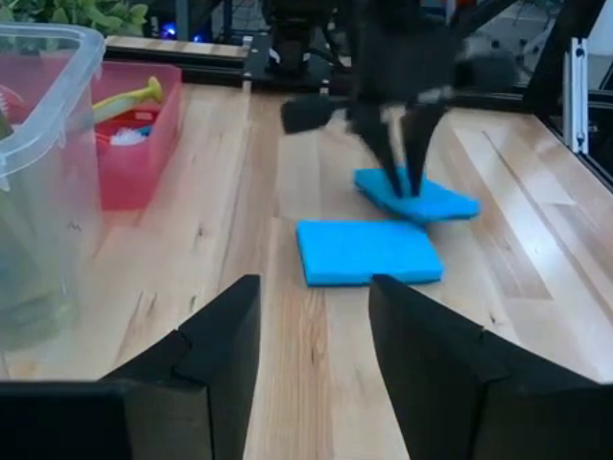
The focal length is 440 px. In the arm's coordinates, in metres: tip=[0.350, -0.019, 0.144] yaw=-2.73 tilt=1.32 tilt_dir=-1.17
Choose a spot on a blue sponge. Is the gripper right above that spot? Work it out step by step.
Blue sponge: at (351, 250)
Spot straight below the gripper: below the image
Offset right in the image: about 0.049 m
Offset up in the image: about 0.188 m
Image right, in the arm's axes = (cos(yaw), sin(yaw)) = (cos(-2.73), sin(-2.73)) = (-0.916, -0.400)
Image up, in the arm's axes = (-sin(yaw), cos(yaw)) = (0.400, -0.916)
Move = offset right * image right + offset up * image up = 0.049 * (-0.916, -0.400) + 0.188 * (0.400, -0.916) = (0.030, -0.192) m
Goal = tip + move = (0.350, -0.019) + (0.030, -0.192) = (0.380, -0.211) m
Distance to move = sqrt(0.030^2 + (-0.192)^2) = 0.194 m
Lined up (within 0.02 m)? 0.194 >= 0.02, so no
